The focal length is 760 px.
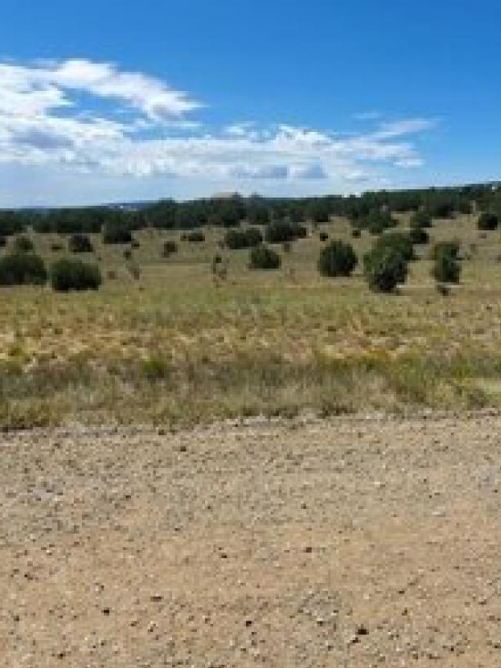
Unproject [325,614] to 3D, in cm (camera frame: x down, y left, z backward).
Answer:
(183, -50, -499)

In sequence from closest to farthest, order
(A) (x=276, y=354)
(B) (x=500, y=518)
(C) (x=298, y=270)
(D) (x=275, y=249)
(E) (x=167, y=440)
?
(B) (x=500, y=518), (E) (x=167, y=440), (A) (x=276, y=354), (C) (x=298, y=270), (D) (x=275, y=249)

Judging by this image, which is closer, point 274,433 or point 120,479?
point 120,479

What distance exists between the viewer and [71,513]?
674 centimetres

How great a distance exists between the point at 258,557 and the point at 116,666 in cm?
156

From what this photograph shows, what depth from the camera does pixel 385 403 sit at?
1056 centimetres

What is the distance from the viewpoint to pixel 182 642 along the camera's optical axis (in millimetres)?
4706

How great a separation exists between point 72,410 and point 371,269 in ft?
106

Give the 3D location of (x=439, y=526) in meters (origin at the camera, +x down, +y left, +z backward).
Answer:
(1.60, -1.57, -6.26)

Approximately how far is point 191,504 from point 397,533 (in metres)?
1.89

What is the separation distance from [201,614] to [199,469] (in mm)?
2985

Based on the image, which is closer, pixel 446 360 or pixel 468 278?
pixel 446 360

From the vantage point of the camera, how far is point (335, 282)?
46672 mm

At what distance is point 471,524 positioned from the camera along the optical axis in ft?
20.6

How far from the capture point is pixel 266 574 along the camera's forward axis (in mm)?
5504

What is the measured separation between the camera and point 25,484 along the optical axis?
7560 mm

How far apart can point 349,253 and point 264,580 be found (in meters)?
46.2

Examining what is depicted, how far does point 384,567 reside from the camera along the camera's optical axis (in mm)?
5562

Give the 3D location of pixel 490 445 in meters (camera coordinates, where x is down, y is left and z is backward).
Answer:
(1.27, -2.75, -8.55)

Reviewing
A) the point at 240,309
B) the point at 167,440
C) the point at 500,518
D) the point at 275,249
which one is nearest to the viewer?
the point at 500,518

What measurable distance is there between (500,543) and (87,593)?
3.14 m

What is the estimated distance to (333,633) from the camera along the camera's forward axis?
4.78 metres
